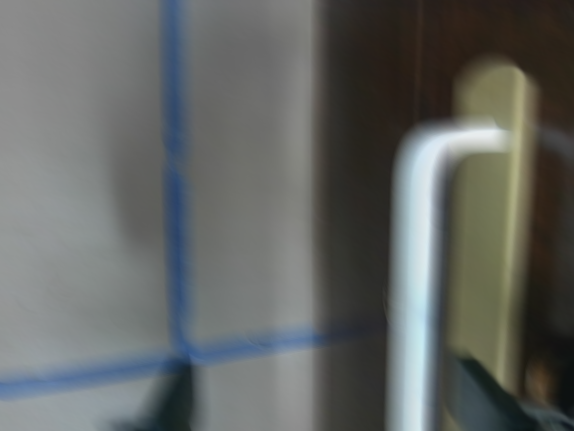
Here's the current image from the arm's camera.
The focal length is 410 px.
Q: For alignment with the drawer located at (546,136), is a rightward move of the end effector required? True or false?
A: true
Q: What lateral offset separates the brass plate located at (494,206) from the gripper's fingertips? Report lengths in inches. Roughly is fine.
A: right by 2 in
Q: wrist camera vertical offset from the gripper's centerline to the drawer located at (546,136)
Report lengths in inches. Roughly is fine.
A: up by 3 in
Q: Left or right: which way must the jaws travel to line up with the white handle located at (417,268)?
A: right
